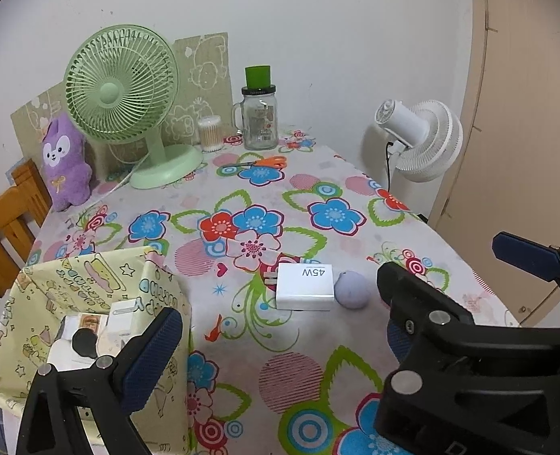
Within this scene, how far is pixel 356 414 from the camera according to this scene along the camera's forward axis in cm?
15.6

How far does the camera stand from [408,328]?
0.226ft

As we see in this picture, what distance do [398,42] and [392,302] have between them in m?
0.902

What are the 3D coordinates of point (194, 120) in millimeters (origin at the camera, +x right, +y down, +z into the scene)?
(-214, -269, 553)

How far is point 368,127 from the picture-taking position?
774 mm

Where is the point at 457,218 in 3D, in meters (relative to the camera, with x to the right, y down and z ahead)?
(0.950, -0.058, 1.084)

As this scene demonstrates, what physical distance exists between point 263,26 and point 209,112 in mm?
267

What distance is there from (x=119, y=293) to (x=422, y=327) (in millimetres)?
239

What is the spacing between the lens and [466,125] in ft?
2.782

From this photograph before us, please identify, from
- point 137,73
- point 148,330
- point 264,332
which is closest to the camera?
point 148,330

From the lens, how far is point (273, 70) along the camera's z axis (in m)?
0.551

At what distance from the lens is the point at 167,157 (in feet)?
1.611

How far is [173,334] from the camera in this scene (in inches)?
3.78

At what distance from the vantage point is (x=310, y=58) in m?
0.561

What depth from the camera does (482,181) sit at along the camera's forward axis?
86.0 cm

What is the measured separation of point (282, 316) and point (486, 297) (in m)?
0.262

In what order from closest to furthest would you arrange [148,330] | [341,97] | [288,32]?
[148,330] < [288,32] < [341,97]

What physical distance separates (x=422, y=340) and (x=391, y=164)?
757 millimetres

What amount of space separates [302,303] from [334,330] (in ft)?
0.138

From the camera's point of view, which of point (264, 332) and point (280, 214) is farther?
point (280, 214)

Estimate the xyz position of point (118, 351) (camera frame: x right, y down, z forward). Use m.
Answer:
(-0.144, 0.108, 0.165)

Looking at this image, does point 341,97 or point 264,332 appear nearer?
point 264,332

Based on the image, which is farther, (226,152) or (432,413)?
(226,152)
